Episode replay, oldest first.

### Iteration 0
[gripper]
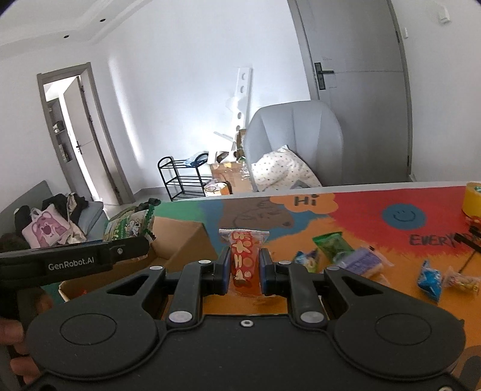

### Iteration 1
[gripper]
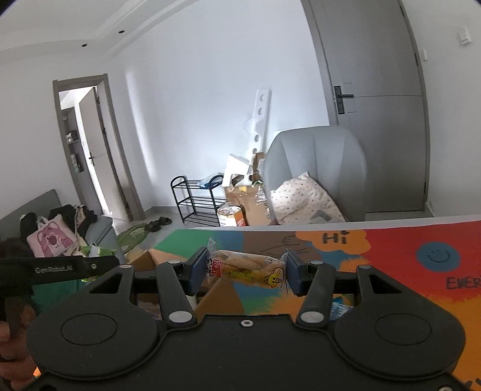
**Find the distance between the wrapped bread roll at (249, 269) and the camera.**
About 12.4 centimeters

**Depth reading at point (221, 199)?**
About 209.5 centimeters

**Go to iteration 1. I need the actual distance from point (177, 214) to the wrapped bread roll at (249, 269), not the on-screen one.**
About 266.0 centimeters

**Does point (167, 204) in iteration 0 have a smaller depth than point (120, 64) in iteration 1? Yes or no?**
Yes

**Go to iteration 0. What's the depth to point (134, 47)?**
About 187.6 centimeters

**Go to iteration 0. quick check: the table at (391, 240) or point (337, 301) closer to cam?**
Point (337, 301)

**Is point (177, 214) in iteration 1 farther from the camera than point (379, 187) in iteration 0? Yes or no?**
Yes

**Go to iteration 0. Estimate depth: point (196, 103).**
About 202.4 centimeters

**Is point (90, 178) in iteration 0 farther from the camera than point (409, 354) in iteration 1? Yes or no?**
Yes

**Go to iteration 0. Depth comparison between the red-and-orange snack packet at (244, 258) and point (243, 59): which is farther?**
Point (243, 59)

